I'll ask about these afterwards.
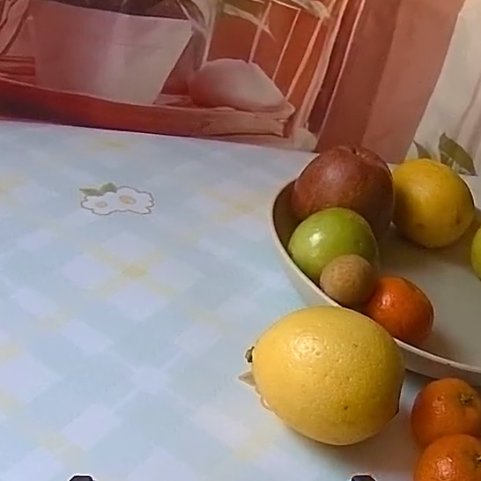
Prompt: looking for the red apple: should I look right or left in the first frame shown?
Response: right

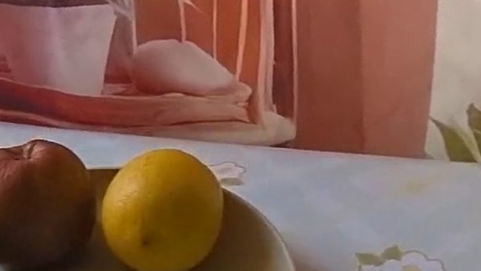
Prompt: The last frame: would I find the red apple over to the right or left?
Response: left

